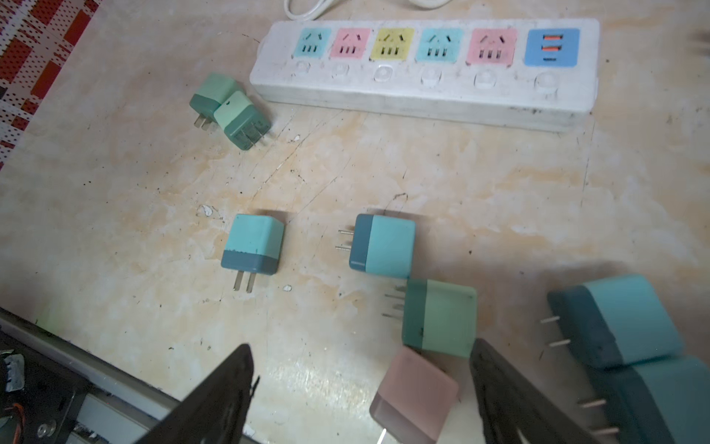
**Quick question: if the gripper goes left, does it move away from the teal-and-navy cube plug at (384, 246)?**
yes

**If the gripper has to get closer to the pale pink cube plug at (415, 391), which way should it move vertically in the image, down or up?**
down

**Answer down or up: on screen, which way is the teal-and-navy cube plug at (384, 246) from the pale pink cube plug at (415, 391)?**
up

